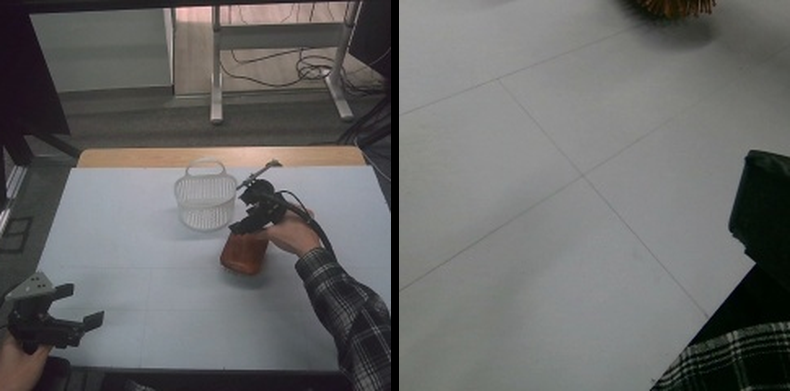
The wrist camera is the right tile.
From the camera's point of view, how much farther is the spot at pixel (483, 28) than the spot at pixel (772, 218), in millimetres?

Around 176 millimetres

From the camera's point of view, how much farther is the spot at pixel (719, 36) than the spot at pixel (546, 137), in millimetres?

Around 140 millimetres

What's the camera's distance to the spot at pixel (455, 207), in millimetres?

Around 181 millimetres

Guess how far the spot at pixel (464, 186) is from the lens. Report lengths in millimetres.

Around 190 millimetres

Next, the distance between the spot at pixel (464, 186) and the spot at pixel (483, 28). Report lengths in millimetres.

Around 142 millimetres

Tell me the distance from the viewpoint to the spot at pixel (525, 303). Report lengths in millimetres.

Around 171 millimetres

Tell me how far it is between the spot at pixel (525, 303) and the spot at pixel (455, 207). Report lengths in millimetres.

Around 63 millimetres

